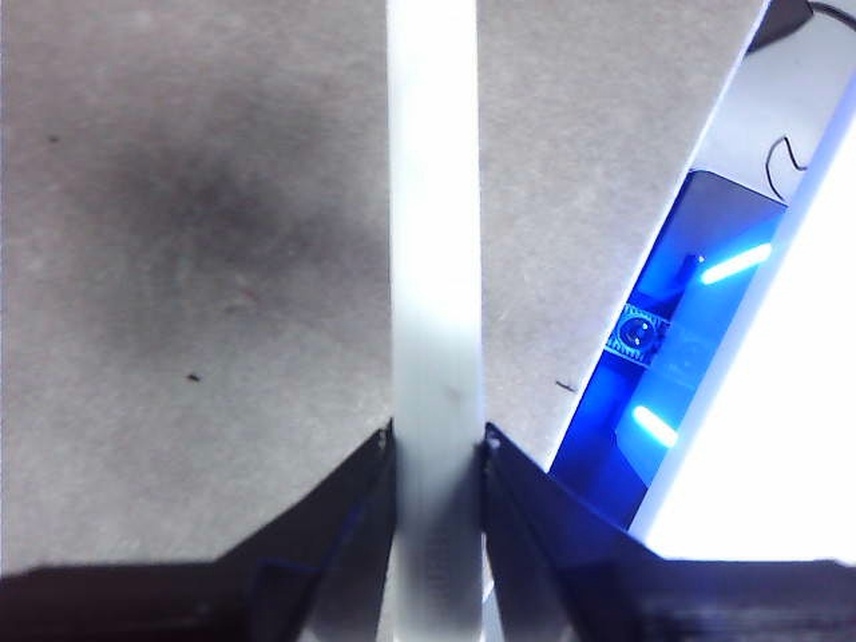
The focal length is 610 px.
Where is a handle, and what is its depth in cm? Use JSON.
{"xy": [435, 268], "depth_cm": 11.7}
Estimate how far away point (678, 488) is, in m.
0.25
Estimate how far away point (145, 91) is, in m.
0.26
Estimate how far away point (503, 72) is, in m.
0.26
